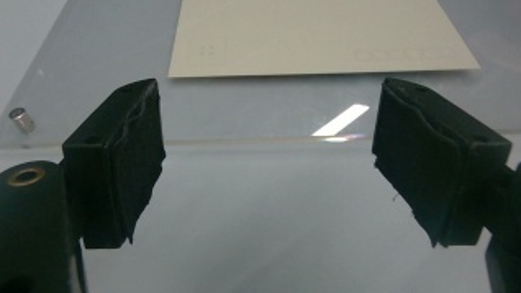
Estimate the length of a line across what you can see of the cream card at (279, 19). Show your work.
Real span: about 19.5 cm
Edges: (179, 23), (444, 14)
Span in the image = sqrt((444 - 179)^2 + (23 - 14)^2) = 265 px
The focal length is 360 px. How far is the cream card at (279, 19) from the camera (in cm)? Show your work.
Distance = focal length * real span / span in the image = 360 * 19.5 / 265 = 26.5 cm
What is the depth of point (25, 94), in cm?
20.4
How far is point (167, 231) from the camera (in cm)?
14.8
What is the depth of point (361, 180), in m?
0.165
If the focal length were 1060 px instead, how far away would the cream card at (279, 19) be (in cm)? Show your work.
Distance = focal length * real span / span in the image = 1060 * 19.5 / 265 = 78.0 cm
